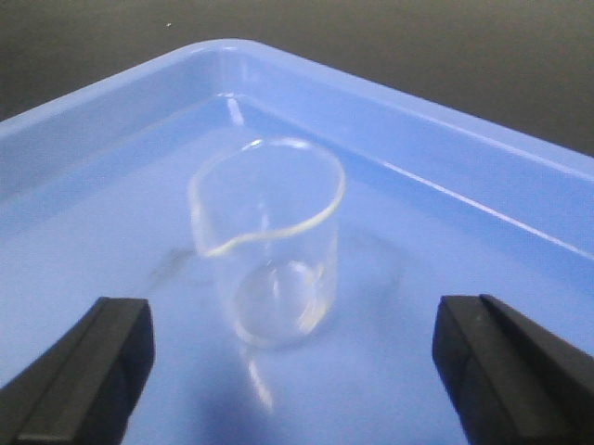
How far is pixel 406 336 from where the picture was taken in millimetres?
169

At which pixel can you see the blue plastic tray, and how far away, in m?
(445, 175), 0.209 m

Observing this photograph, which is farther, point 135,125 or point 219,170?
point 135,125

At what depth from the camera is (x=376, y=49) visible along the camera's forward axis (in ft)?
1.219

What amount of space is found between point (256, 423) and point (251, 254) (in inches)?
2.55

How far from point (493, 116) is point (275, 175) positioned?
0.168m

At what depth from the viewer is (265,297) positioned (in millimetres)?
185

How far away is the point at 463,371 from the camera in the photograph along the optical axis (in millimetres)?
91

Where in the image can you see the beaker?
(268, 246)

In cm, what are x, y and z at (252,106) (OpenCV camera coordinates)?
(-2.7, -6.2, 28.0)

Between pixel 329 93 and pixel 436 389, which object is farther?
pixel 329 93

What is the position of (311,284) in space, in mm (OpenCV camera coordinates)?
(6, 31, 187)

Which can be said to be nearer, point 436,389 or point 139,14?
point 436,389

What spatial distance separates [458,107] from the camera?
298 millimetres

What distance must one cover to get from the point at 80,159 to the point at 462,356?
0.726ft

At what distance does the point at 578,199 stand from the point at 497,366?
0.125 metres

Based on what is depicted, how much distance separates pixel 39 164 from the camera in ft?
0.765

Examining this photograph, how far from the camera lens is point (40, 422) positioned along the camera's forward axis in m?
0.067

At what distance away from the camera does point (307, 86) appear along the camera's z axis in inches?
9.87
